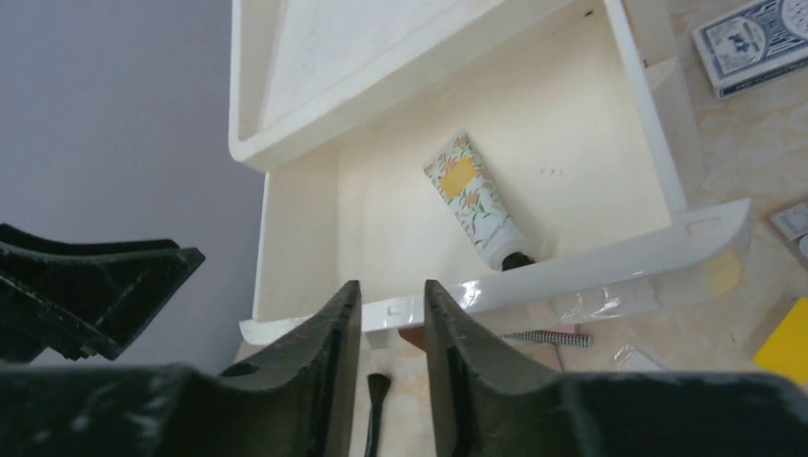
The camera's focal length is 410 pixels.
Q1. Pulling the blue-grey patterned card box seen at (753,42) toward the side edge of the photo it's closest to: left or right?
A1. Right

Q2. If y increases upward from the bottom of the image, is the y of the white floral tube minus the y of the yellow block seen at (781,356) positive or negative?
A2. Positive

Q3. If someone named the wrong side of the white floral tube for the yellow block seen at (781,356) from the camera's view, which side would a correction say: left or right?
A3. Right

Q4. Moving your eyes downward from the top of the picture, which do you hit first: the white floral tube or the yellow block seen at (781,356)?
A4. The white floral tube

Q5. Hand placement for shoving the yellow block seen at (781,356) away from the gripper: right or left side of it, from the camera's view?
A5. Left

